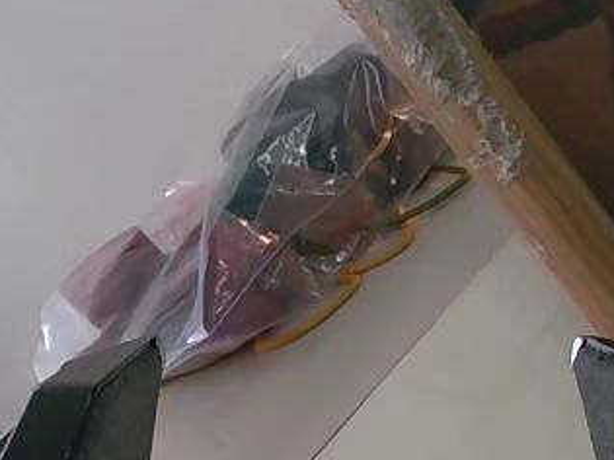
Input: the depth at the surface at (519,203)? Answer in a sentence.
Output: I'd say 14.6 cm.
Input: the depth at the surface at (400,112)? Answer in a sentence.
Output: I'd say 38.1 cm.
Input: the depth at the surface at (377,244)? Answer in a sentence.
Output: I'd say 36.8 cm.
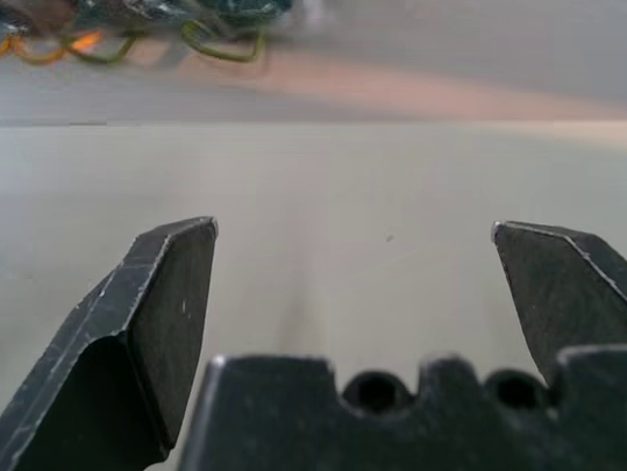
Input: the depth at the surface at (255,65)? Answer in a sentence.
Output: I'd say 27.2 cm.
Input: the depth at the surface at (4,35)? Answer in a sentence.
Output: I'd say 26.6 cm.
Input: the depth at the surface at (191,349)? Answer in a sentence.
Output: I'd say 8.2 cm.
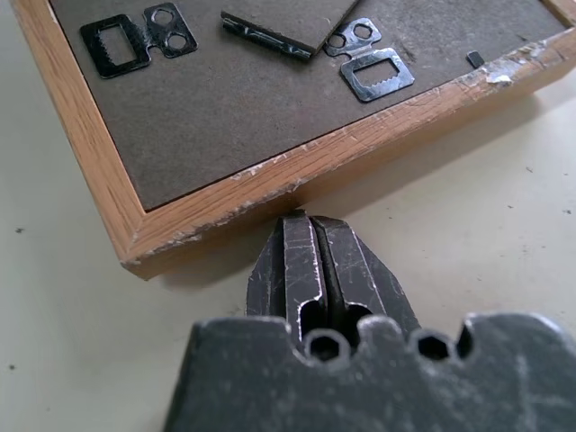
Input: the depth at the surface at (506,112)? Answer in a sentence.
Output: I'd say 13.5 cm.
Input: the depth at the surface at (93,40)? Answer in a sentence.
Output: I'd say 10.3 cm.
Input: the depth at the surface at (101,356)? Answer in a sentence.
Output: I'd say 10.1 cm.
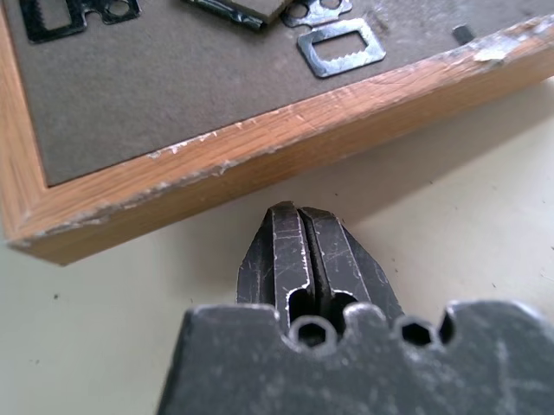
Input: the depth at the surface at (264,80)? Answer in a sentence.
Output: I'd say 8.7 cm.
Input: the depth at the surface at (357,285)? Answer in a sentence.
Output: I'd say 6.5 cm.
Input: the depth at the surface at (46,341)? Answer in a sentence.
Output: I'd say 10.3 cm.
